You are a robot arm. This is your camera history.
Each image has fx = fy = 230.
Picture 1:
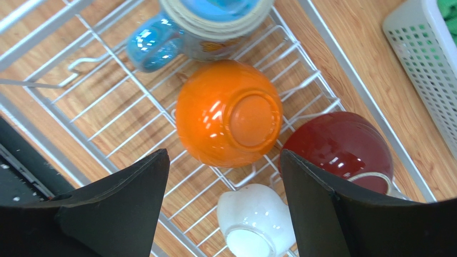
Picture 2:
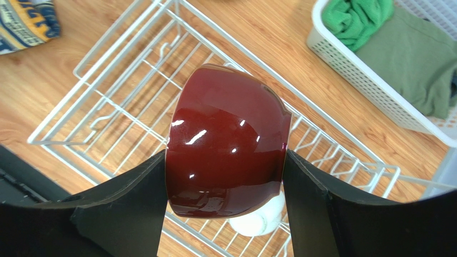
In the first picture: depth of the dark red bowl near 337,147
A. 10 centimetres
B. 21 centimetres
B
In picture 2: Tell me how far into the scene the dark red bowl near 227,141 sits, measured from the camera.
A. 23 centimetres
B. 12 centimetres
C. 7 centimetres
B
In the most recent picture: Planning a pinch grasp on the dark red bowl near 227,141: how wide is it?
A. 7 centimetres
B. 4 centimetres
A
